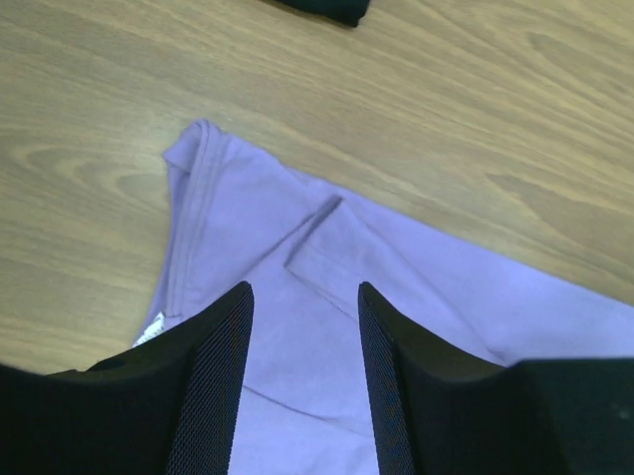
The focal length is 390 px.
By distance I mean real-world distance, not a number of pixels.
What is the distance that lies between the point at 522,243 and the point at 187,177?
227mm

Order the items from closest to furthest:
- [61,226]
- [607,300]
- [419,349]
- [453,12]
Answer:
[419,349]
[61,226]
[453,12]
[607,300]

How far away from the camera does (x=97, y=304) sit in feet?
0.730

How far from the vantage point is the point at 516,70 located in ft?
0.841

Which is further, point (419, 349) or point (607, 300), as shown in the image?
point (607, 300)

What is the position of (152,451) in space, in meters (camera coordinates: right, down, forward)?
(-0.027, 0.035, 0.064)

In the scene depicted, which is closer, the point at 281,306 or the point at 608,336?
the point at 281,306

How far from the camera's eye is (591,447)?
0.029 metres

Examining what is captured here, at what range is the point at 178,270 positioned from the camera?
0.228m

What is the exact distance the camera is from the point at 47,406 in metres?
0.042

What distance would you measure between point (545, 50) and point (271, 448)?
1.049 ft

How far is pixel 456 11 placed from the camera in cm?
24.4

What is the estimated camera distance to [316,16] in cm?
22.7

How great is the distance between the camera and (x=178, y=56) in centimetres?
21.5

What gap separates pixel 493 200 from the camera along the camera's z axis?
0.265 meters

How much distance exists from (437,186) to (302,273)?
0.104 metres

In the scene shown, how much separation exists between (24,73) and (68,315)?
5.10 inches

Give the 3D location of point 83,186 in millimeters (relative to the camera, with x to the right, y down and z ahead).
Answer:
(-127, -28, 213)

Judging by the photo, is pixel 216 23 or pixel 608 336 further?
pixel 608 336

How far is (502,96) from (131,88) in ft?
0.744

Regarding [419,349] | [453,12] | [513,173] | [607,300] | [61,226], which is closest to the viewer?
[419,349]

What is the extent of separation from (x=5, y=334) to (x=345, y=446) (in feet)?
0.714

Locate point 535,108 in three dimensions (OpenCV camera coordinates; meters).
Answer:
(0.147, -0.087, 0.263)
